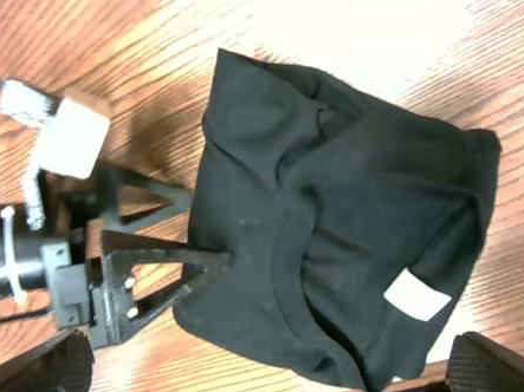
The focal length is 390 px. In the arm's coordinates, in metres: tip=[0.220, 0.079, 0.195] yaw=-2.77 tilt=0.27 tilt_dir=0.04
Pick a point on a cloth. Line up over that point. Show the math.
Cloth: pixel (348, 183)
Going straight down, the gripper lands at: (339, 177)
Gap right in the image ≈ 0.007 m
Gap up in the image ≈ -0.005 m
Image right, in the arm's axes = (cos(yaw), sin(yaw)) = (cos(-2.77), sin(-2.77)) = (-0.932, -0.363)
Image up, in the arm's axes = (-sin(yaw), cos(yaw)) = (0.363, -0.932)
Move = gap right × image right + gap up × image up = 0.007 × (-0.932, -0.363) + (-0.005) × (0.363, -0.932) = (-0.008, 0.002) m
Goal = tip + move = (0.220, 0.079) + (-0.008, 0.002) = (0.212, 0.081) m
Length of the move = √((-0.008)² + 0.002²) = 0.008 m
Lined up to begin with (within 0.02 m)? 0.008 < 0.02, so yes
